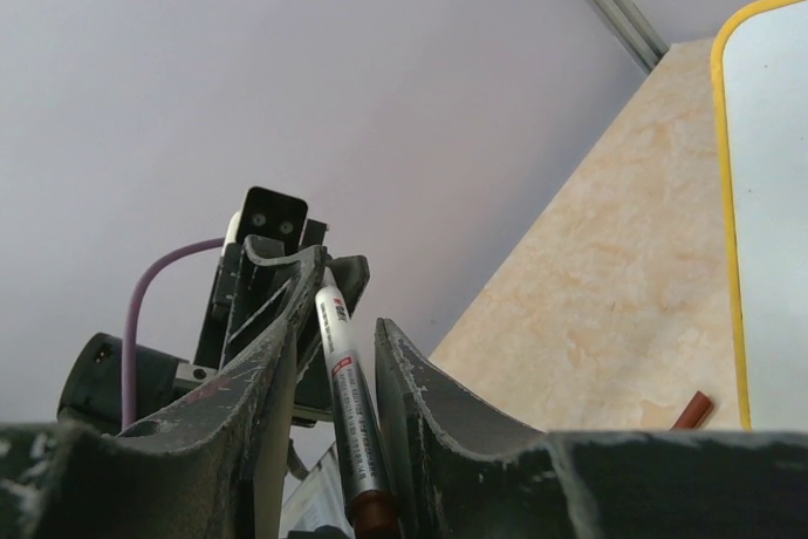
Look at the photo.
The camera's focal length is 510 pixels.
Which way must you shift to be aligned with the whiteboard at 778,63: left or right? right
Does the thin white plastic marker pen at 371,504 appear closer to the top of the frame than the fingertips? no
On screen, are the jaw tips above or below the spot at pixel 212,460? above
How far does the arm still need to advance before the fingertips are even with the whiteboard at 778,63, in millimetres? 151
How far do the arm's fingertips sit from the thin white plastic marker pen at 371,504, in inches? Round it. 2
